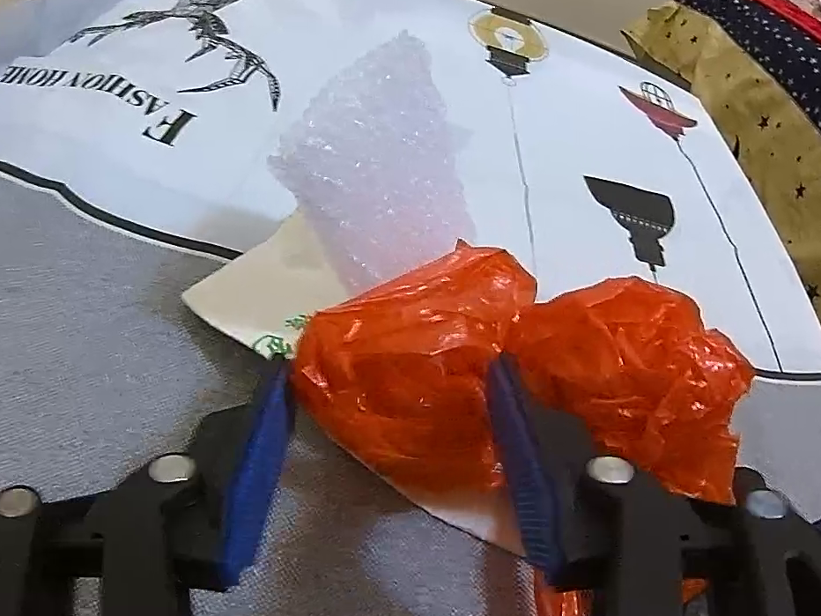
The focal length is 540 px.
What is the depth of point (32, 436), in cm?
11.6
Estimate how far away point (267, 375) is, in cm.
10.9
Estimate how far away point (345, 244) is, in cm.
12.9
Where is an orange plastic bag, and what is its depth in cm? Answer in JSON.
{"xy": [391, 369], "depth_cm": 11.1}
